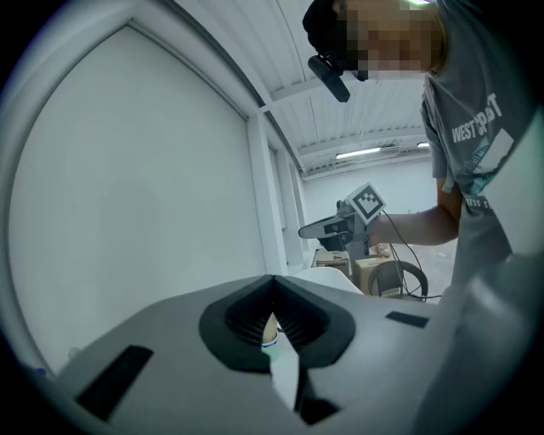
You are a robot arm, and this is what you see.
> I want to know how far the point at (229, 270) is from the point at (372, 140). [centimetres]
It comes to 341 centimetres.
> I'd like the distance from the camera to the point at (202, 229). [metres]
That's 0.65 metres.
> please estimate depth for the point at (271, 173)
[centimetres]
135 centimetres or so.
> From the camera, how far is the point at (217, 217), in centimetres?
77 centimetres.
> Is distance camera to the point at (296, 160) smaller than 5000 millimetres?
yes
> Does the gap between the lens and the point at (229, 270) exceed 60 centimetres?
yes
